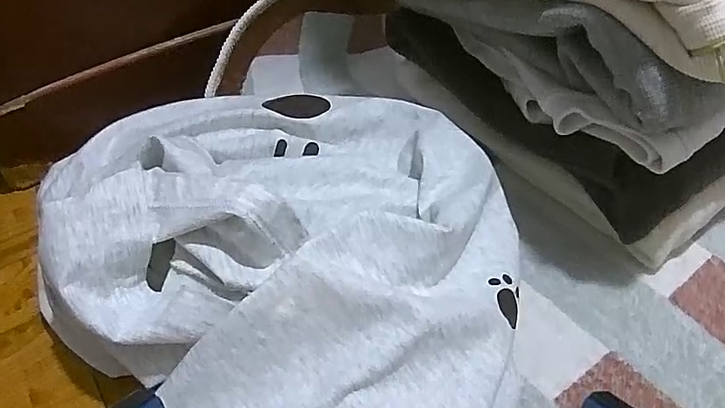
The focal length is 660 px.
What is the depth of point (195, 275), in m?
0.349
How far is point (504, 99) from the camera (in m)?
0.465
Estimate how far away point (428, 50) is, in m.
0.507
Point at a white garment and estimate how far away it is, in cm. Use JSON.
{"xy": [325, 326], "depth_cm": 32.4}
